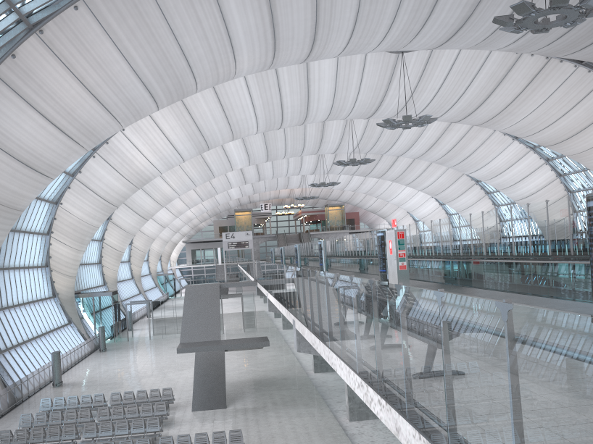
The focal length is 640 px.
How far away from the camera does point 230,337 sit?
49618mm

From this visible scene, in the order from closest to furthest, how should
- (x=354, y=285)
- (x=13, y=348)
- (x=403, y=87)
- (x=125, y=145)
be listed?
(x=354, y=285)
(x=13, y=348)
(x=125, y=145)
(x=403, y=87)

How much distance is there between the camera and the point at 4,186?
28.3 m

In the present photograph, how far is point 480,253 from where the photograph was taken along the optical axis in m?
19.4

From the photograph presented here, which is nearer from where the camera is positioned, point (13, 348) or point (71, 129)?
point (71, 129)

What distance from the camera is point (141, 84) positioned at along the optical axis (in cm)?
2870

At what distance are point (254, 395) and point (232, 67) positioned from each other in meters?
15.6

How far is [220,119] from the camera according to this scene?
4592cm

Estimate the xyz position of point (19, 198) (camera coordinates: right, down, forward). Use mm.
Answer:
(-12772, -1066, 29799)

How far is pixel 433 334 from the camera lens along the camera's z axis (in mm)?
4178

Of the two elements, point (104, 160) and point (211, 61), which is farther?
point (104, 160)

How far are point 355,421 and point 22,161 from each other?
17.9 metres

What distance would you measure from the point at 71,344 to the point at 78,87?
2365 cm

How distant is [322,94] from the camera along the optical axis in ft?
152

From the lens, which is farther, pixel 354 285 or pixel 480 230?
pixel 480 230

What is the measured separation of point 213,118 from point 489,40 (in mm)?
19732

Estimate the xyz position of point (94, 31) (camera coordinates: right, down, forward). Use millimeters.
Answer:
(-7831, -7389, 25220)

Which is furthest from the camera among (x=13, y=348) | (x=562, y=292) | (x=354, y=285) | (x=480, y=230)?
(x=13, y=348)

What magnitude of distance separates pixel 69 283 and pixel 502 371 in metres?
48.2

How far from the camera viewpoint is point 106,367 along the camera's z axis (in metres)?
39.2

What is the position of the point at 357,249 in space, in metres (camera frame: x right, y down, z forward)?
(3.61, 1.63, 37.79)

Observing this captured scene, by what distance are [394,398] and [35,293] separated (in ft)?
134

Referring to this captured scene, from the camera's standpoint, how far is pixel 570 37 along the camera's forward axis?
33369 mm
